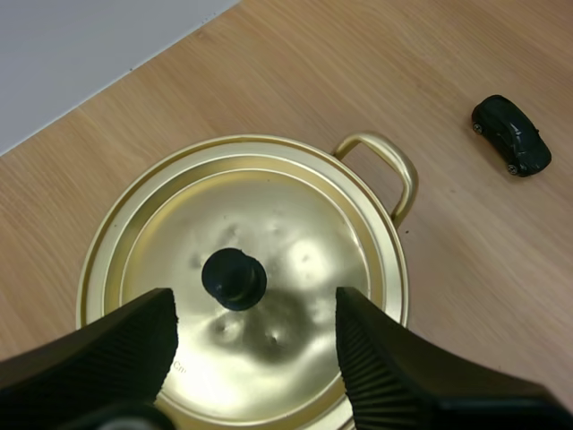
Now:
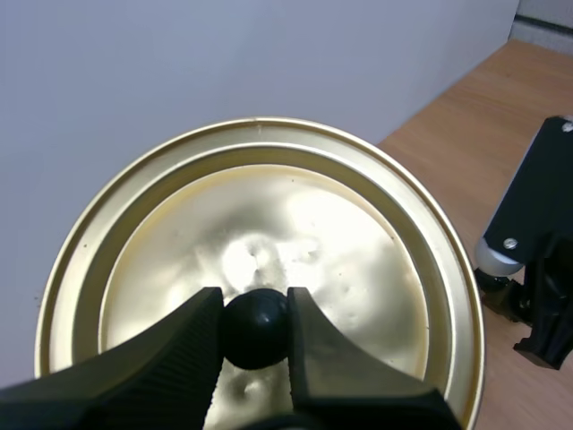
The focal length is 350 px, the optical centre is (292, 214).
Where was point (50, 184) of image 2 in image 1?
out of view
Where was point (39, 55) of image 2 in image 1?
out of view
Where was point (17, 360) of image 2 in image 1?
out of view
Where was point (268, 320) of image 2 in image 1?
moved
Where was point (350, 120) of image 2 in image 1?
out of view
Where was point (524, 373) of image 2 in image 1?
[525, 242]
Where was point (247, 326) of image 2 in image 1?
moved
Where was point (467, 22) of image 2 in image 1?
out of view
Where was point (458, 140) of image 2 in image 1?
out of view
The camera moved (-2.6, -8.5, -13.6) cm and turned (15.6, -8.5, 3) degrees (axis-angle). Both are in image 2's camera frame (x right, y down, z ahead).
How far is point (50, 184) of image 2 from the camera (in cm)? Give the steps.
In image 1: out of view, so can't triangulate
Depth ≈ 27.4 cm
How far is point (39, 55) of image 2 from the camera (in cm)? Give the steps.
In image 1: out of view, so can't triangulate
Depth ≈ 22.0 cm
